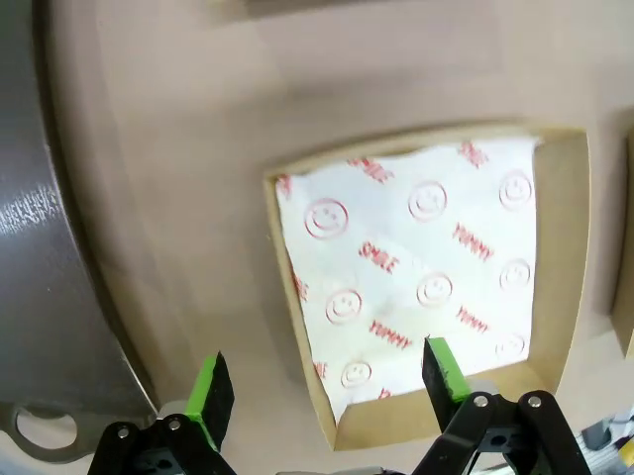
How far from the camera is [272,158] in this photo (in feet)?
0.481

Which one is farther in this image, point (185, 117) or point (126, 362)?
point (126, 362)

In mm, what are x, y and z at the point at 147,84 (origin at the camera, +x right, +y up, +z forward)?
(-74, 69, 135)

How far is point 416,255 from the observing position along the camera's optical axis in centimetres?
16.1

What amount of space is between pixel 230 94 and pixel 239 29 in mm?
29

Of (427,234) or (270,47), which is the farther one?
(427,234)

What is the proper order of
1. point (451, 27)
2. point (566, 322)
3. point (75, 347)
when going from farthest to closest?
point (75, 347)
point (566, 322)
point (451, 27)

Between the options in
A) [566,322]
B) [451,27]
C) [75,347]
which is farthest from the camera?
[75,347]

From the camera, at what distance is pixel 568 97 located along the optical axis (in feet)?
0.440

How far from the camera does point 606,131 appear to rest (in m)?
0.138

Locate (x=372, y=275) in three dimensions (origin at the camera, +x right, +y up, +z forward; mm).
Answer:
(26, -15, 164)

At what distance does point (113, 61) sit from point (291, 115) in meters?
0.088

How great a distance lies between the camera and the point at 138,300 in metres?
0.169

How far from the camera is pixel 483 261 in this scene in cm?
16.2

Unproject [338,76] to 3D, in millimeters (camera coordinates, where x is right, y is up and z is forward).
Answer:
(9, 67, 135)

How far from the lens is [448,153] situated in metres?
0.145

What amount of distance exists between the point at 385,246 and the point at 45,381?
24.7 cm

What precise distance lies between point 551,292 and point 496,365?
0.184 feet

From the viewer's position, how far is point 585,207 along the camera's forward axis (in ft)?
0.409

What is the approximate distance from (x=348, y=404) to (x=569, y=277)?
0.135 m

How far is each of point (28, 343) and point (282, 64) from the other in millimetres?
233

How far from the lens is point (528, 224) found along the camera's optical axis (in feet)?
0.512
